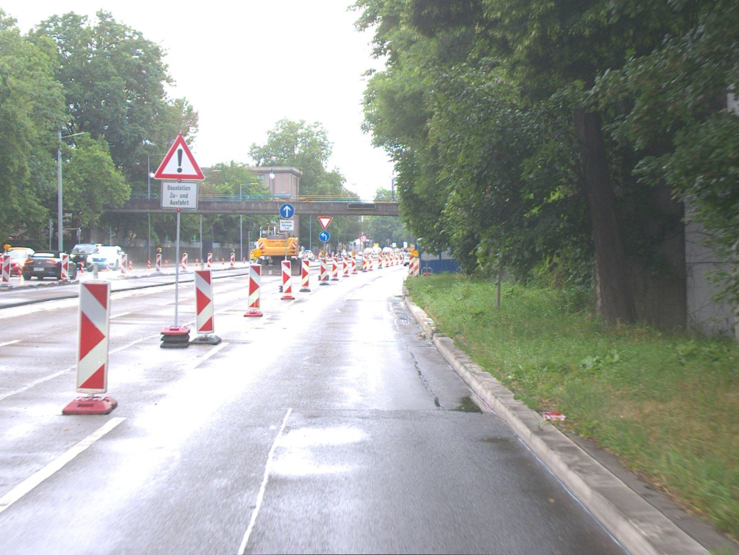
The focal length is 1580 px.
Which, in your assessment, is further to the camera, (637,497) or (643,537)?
(637,497)

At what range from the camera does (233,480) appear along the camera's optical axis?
35.8 ft

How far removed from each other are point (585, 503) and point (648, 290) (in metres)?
15.8

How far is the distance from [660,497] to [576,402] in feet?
14.6

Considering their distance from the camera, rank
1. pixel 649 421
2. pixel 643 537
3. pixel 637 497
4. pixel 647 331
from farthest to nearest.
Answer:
pixel 647 331 > pixel 649 421 > pixel 637 497 > pixel 643 537

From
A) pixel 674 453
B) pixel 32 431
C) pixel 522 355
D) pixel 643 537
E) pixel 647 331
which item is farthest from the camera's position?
pixel 647 331

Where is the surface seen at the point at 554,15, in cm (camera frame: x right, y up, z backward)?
(237, 333, -2026)

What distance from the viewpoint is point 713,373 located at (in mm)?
14910

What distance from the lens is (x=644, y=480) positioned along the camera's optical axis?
9.99 meters

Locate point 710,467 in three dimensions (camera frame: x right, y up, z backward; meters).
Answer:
(2.01, -1.11, -9.36)

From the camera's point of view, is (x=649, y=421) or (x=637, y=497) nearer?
(x=637, y=497)

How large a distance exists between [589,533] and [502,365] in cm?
1029

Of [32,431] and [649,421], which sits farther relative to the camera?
[32,431]

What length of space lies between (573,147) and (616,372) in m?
6.08

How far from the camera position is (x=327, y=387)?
59.9 feet

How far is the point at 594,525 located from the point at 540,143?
1466 cm

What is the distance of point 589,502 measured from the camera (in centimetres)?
974

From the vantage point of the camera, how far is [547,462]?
11.7 meters

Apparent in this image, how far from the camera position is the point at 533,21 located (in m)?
20.8

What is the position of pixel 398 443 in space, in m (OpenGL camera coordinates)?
(0.24, -1.34, -12.92)

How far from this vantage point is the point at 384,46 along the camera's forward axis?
64.1 metres

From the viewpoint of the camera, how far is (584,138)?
79.6 ft

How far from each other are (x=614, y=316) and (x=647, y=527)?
1832 centimetres
